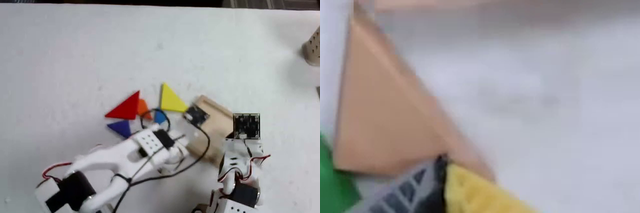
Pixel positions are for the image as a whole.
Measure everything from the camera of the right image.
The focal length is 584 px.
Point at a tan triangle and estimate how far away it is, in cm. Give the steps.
Pixel: (384, 107)
Edge pixels: (334, 161), (425, 89)
Size in pixels = √((425 − 334)² + (161 − 89)²) = 116 px
Real size ≈ 2.4 cm
Distance = focal length × real size ÷ size in pixels = 584 × 2.4 ÷ 116 = 12.1 cm
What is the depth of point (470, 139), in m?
0.123
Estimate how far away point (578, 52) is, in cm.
11.7
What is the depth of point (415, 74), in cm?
11.9
